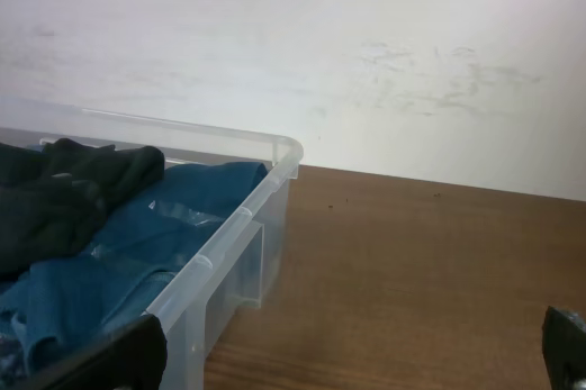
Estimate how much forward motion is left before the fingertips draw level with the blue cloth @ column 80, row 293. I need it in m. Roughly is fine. Approximately 0.09 metres.
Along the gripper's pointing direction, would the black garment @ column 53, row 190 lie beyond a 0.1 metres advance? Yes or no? Yes.
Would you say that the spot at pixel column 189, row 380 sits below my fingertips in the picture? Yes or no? Yes.
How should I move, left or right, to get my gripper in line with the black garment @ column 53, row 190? Left.
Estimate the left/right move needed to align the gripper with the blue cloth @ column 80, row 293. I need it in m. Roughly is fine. Left 0.15 metres.
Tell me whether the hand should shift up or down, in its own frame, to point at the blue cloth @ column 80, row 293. Down.
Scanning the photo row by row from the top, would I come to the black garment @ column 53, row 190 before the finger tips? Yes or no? Yes.
